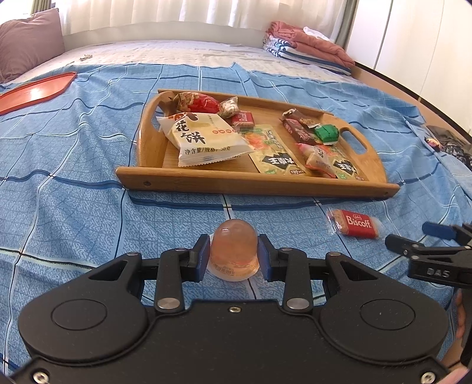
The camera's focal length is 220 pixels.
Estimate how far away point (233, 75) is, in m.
0.560
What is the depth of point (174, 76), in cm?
50.2
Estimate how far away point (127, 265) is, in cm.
8.0
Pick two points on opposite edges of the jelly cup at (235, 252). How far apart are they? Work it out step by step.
Physical span ≈ 4.4 cm
Edges: (230, 281), (241, 219)
Span in pixels = √((241 − 230)² + (281 − 219)²) = 63 px
